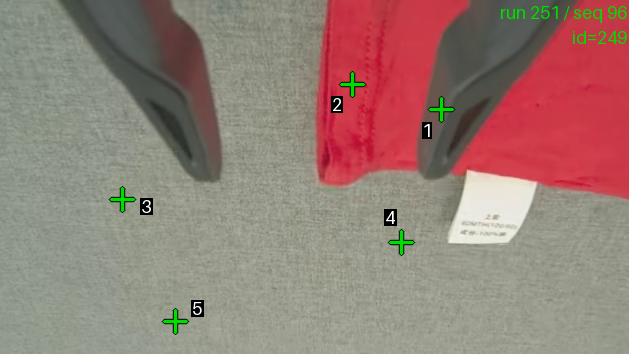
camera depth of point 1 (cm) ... 9.0
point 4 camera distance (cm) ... 21.5
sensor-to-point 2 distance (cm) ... 16.4
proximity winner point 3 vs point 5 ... point 3
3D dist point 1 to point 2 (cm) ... 7.7
